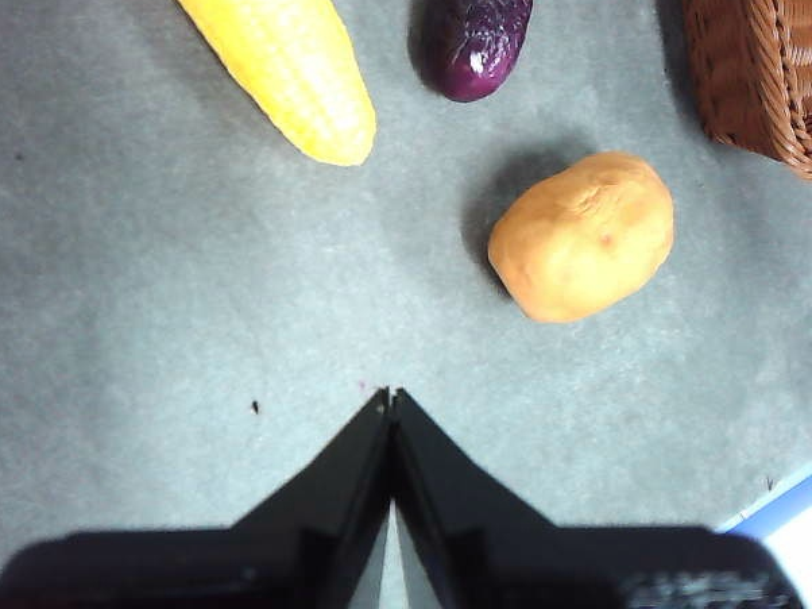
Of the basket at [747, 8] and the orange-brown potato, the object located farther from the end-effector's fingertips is the basket.
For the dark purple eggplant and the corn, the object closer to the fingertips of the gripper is the corn.
